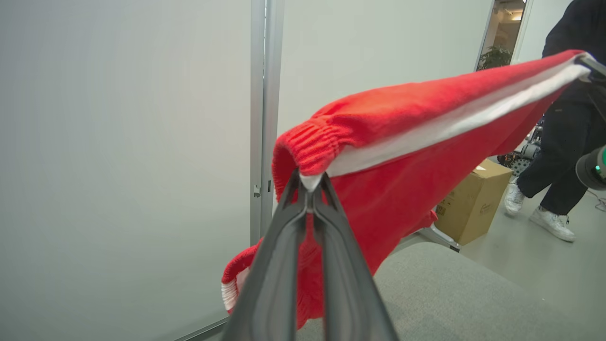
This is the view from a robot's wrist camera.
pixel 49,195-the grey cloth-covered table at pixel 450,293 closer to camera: Pixel 49,195.
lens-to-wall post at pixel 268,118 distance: 21 inches.
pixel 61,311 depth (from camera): 16 inches.
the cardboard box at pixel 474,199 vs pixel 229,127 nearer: Pixel 229,127.
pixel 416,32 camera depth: 28 inches.
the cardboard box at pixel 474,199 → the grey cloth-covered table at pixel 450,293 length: 31 inches.
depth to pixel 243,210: 23 inches.
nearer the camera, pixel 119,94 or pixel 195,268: Pixel 119,94.
